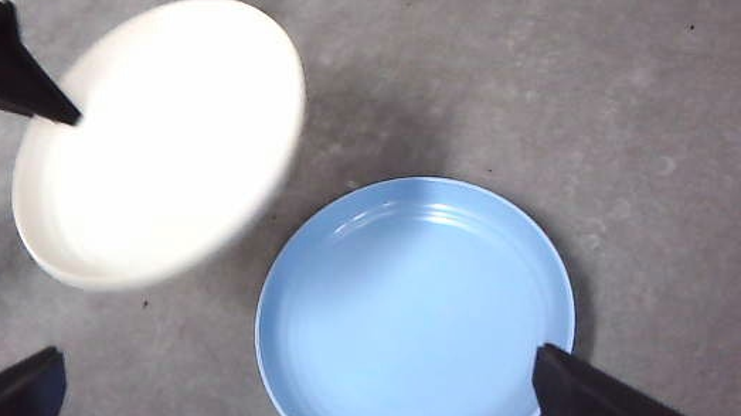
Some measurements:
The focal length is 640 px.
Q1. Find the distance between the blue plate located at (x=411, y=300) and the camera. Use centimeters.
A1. around 42.1 cm

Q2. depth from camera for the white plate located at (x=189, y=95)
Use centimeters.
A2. around 41.0 cm

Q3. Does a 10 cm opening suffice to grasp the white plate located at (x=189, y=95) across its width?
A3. no

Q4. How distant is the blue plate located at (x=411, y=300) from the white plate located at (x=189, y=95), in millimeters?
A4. around 197 mm

